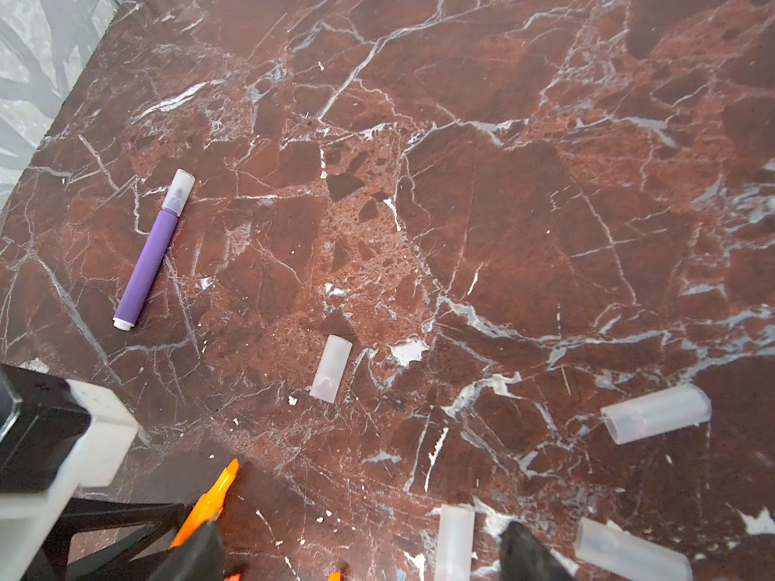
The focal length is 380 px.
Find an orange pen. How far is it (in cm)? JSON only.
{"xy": [209, 507], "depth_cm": 22.7}
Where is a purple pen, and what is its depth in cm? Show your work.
Position in the image: (149, 264)
Endpoints: (120, 329), (187, 172)
Apparent span = √((187 − 120)² + (329 − 172)²) = 171 px
True span ≈ 13.7 cm
Depth = focal length × true span / apparent span = 380 × 13.7 / 171 = 30.4 cm
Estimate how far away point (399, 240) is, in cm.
24.7
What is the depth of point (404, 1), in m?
0.319
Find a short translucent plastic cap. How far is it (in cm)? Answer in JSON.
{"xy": [650, 414], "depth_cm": 16.1}
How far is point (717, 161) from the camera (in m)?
0.194
